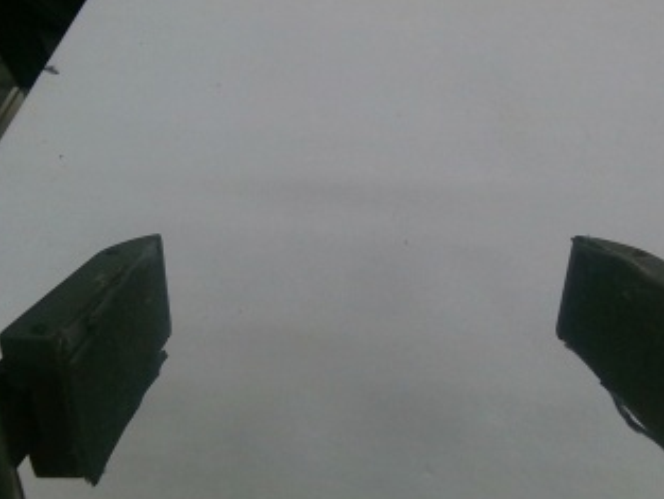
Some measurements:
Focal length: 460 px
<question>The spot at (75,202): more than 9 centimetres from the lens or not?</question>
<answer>yes</answer>
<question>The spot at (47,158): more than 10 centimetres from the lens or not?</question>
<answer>yes</answer>
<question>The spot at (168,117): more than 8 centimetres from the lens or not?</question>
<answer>yes</answer>
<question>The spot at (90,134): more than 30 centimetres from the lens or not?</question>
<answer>no</answer>
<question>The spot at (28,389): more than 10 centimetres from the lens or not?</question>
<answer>no</answer>
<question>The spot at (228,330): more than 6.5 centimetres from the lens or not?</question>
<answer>yes</answer>
